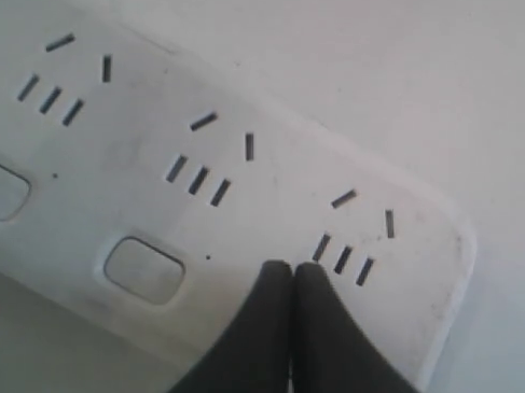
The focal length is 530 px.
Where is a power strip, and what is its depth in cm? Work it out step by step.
Location: (132, 183)
Edges: (111, 329), (233, 85)
Apparent size = √((233 - 111)² + (329 - 85)²) = 273 px
Real size ≈ 7.5 cm
Depth = focal length · real size / apparent size = 530 · 7.5 / 273 = 14.6 cm
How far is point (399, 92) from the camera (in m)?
0.174
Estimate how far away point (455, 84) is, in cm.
17.6
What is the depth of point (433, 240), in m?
0.151
